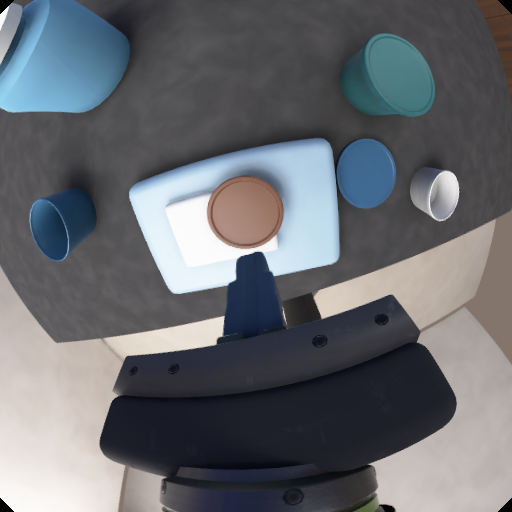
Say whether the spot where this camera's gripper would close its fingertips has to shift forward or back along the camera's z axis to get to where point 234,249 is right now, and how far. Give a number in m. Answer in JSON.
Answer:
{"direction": "forward", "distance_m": 0.136}

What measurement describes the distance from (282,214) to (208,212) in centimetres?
9.2

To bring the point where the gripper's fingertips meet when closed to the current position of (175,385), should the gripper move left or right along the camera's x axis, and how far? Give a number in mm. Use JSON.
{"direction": "left", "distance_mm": 25}

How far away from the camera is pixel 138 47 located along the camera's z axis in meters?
0.17

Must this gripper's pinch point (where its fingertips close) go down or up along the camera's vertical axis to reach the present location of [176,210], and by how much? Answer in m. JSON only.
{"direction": "up", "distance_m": 0.066}

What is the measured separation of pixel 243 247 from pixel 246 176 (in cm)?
9.3

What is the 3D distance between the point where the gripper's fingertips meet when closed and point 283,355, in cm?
10.0

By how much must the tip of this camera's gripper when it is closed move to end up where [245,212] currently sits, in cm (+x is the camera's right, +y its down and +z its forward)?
(-1.1, -6.0, 10.4)

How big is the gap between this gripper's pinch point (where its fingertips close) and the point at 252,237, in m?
0.12

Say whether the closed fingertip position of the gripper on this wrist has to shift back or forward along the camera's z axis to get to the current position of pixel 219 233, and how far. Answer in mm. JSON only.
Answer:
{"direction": "forward", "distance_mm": 115}

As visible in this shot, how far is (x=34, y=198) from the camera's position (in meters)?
0.26

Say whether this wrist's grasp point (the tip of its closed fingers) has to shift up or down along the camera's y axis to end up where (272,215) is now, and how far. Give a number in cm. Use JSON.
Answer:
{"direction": "up", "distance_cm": 5.7}

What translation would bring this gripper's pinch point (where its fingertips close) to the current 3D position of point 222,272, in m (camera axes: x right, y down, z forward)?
(-0.050, 0.019, 0.169)

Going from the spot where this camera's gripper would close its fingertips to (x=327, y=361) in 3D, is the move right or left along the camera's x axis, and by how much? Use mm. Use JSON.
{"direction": "right", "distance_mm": 22}

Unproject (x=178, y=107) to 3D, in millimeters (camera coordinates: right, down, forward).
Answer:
(-109, -209, 233)

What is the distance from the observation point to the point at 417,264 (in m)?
1.34

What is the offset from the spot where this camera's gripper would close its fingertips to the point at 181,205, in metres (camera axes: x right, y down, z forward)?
(-0.094, -0.071, 0.102)

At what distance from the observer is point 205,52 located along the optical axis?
0.634 feet

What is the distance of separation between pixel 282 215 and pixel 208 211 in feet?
0.30

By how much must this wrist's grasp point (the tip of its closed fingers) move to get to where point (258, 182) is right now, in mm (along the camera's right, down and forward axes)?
(5, -93, 85)
